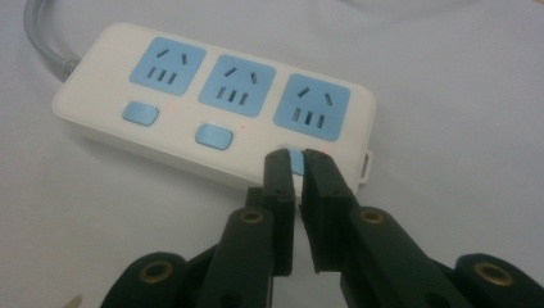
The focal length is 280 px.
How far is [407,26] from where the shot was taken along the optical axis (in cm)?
21.0

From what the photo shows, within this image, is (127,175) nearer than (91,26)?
Yes

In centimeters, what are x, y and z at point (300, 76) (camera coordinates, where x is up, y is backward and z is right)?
(4.3, -15.5, 1.6)

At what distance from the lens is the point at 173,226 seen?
15.3 centimetres

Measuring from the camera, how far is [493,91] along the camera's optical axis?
0.188 m

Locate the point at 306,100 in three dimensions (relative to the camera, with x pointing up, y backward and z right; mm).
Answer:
(28, -149, 18)

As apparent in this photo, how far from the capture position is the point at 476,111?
0.182 m

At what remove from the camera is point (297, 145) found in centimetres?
13.9

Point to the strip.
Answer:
[212,102]

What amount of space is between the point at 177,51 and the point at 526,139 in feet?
0.725

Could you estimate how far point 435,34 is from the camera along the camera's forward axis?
0.680 feet

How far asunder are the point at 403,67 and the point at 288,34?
3.38 inches

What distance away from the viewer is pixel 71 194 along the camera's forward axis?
15.9 cm

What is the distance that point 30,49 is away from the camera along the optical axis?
7.80 inches

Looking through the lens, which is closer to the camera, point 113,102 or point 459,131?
point 113,102

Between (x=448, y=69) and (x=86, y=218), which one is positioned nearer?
(x=86, y=218)

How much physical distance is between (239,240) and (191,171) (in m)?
0.100

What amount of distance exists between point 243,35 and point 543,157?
8.28 inches
